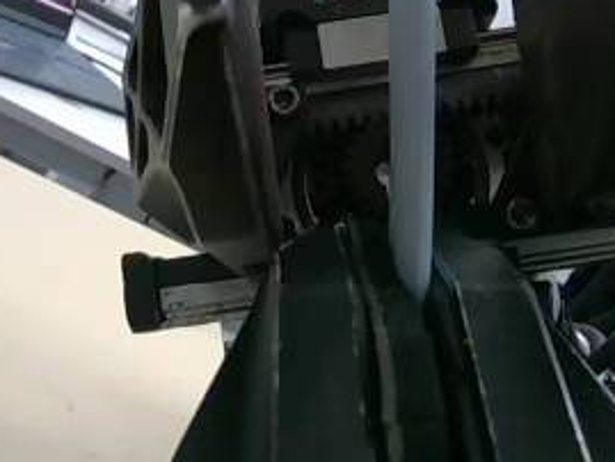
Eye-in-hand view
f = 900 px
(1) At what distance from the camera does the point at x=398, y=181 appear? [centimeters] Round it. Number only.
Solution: 8
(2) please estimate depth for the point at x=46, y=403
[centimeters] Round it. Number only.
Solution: 37
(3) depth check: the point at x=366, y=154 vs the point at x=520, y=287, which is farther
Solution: point at x=366, y=154
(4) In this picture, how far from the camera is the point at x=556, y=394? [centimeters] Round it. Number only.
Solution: 7
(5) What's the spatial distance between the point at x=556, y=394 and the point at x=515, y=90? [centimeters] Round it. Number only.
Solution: 8
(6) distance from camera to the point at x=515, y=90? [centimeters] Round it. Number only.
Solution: 13
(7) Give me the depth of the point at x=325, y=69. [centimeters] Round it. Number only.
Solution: 15
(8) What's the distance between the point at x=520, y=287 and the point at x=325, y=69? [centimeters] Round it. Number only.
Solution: 8
